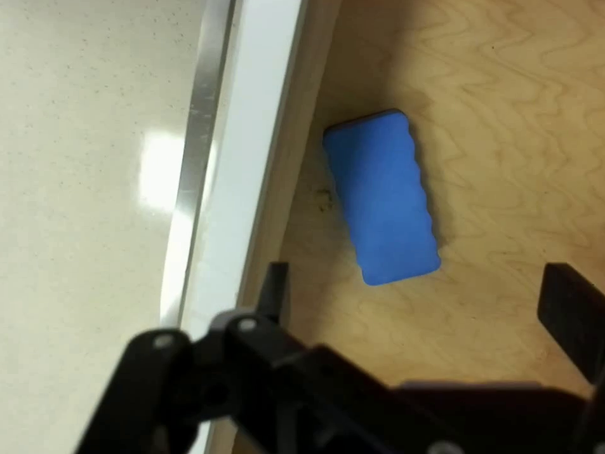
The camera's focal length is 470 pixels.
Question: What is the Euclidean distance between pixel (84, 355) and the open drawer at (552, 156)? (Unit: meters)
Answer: around 0.377 meters

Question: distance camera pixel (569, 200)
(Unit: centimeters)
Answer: around 30.3 centimeters

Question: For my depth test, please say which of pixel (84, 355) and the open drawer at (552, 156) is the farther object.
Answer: pixel (84, 355)

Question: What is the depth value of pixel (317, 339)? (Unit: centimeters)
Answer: around 35.2 centimeters

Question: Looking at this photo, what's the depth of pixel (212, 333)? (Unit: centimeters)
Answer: around 12.0 centimeters

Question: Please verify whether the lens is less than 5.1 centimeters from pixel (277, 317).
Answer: no

